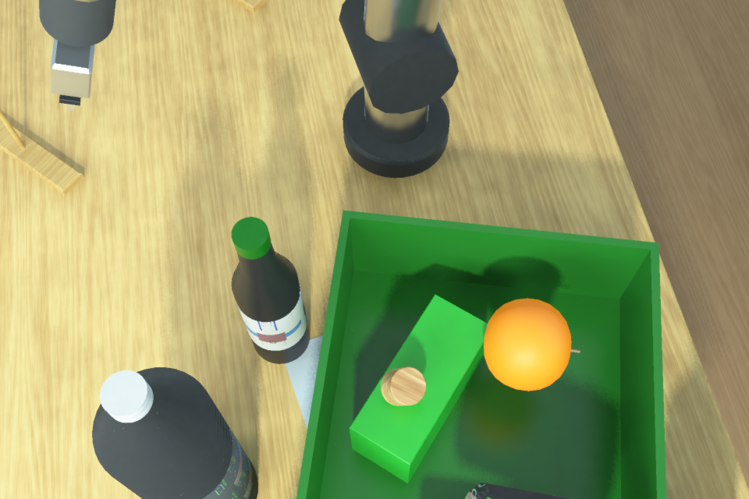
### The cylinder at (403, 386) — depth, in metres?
Approximately 0.736 m.

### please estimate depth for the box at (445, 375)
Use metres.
Approximately 0.775 m.

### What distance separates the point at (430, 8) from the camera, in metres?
Approximately 0.770 m.

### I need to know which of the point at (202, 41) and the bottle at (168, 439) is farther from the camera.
The point at (202, 41).

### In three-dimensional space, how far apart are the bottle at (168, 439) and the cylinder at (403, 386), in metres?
Approximately 0.235 m.

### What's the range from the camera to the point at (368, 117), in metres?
Approximately 0.935 m.

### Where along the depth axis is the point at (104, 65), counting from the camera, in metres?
Approximately 1.048 m.

